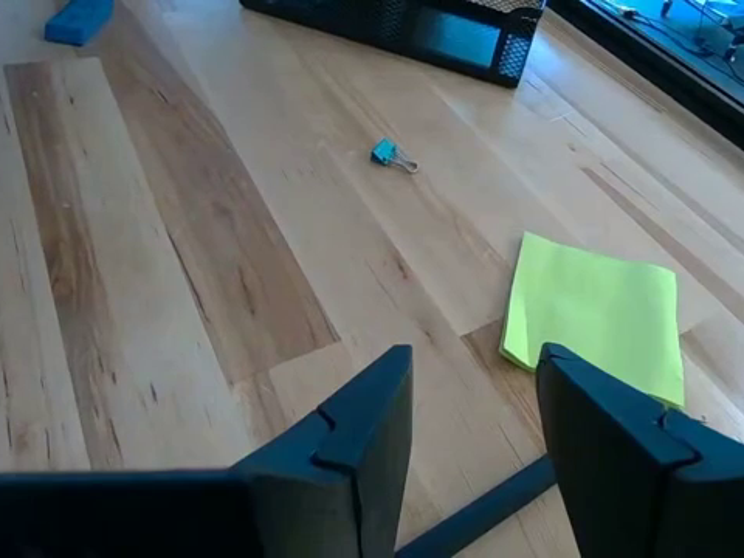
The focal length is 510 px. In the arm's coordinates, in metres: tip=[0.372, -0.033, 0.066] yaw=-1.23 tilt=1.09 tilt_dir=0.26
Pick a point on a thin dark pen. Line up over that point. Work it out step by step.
Thin dark pen: at (475, 509)
Going straight down, the gripper lands at: (430, 491)
Error right in the picture ≈ 0.014 m
Error up in the picture ≈ -0.006 m
Picture right, in the arm's axes = (cos(yaw), sin(yaw)) = (cos(-1.23), sin(-1.23)) = (0.334, -0.942)
Picture up, in the arm's axes = (-sin(yaw), cos(yaw)) = (0.942, 0.334)
Move = error right × picture right + error up × picture up = 0.014 × (0.334, -0.942) + (-0.006) × (0.942, 0.334) = (-0.001, -0.015) m
Target = tip + move = (0.372, -0.033) + (-0.001, -0.015) = (0.371, -0.048) m
Distance to move = √((-0.001)² + (-0.015)²) = 0.015 m
Lined up already (within 0.02 m)? 0.015 < 0.02, so yes
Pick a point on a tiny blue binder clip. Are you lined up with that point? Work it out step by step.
Tiny blue binder clip: at (386, 152)
Going straight down, the gripper lands at: (430, 491)
Error right in the picture ≈ -0.026 m
Error up in the picture ≈ 0.171 m
Picture right, in the arm's axes = (cos(yaw), sin(yaw)) = (cos(-1.23), sin(-1.23)) = (0.334, -0.942)
Picture up, in the arm's axes = (-sin(yaw), cos(yaw)) = (0.942, 0.334)
Move = error right × picture right + error up × picture up = -0.026 × (0.334, -0.942) + 0.171 × (0.942, 0.334) = (0.152, 0.082) m
Target = tip + move = (0.372, -0.033) + (0.152, 0.082) = (0.524, 0.049) m
Distance to move = √(0.152² + 0.082²) = 0.173 m
Lined up (within 0.02 m)? 0.173 ≥ 0.02, so no
